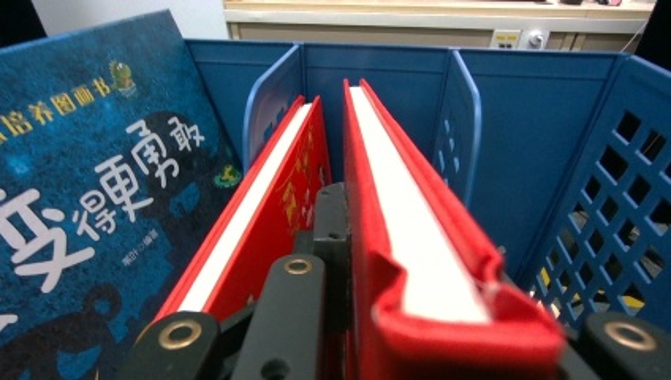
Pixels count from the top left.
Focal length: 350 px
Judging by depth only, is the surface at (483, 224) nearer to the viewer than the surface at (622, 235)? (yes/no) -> No
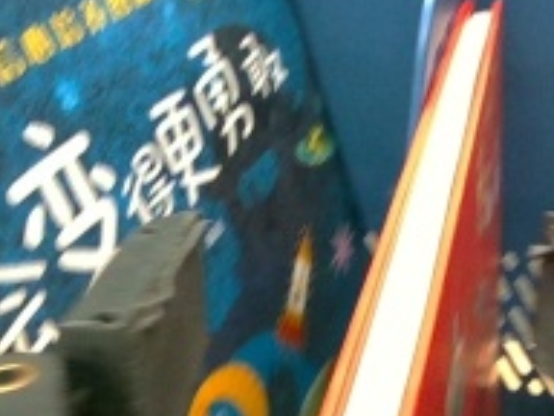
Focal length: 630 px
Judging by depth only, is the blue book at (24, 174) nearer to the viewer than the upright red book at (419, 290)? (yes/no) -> No
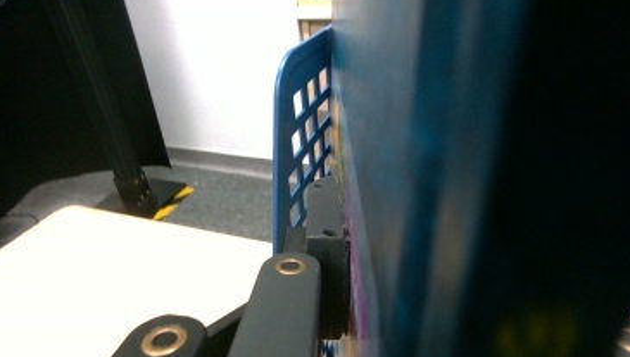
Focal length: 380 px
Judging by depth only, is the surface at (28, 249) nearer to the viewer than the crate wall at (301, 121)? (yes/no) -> No
